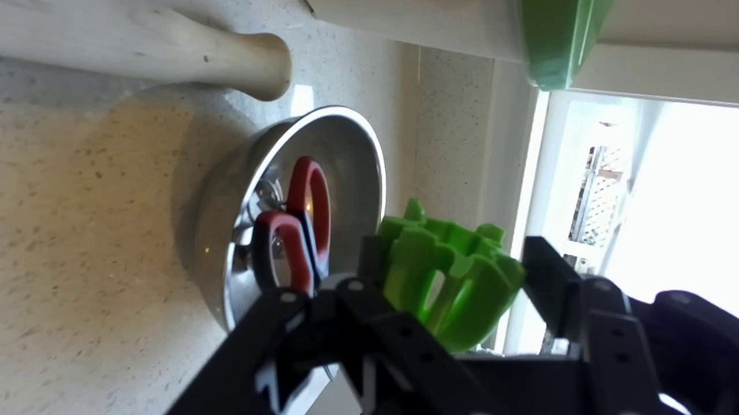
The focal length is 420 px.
the shiny round metallic bowl @ (352,168) distance to camera (mm): 382
depth at pixel (239,100) (mm): 317
pixel (440,18) depth (from camera) (mm): 272
Euclidean pixel (686,185)–pixel (361,211) (mm): 497
farther target (pixel (81,175), pixel (384,59)): pixel (384,59)
viewer distance to pixel (686,185) (mm): 601
pixel (440,18)–the shiny round metallic bowl @ (352,168) distance (mm): 152
